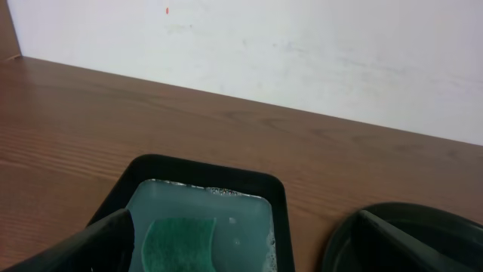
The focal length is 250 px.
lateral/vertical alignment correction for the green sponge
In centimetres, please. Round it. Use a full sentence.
Getting the TCP in line with the green sponge takes 6cm left and 12cm down.
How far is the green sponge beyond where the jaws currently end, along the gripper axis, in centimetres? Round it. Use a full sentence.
The fingertips would draw level with the green sponge after a forward move of 9cm.
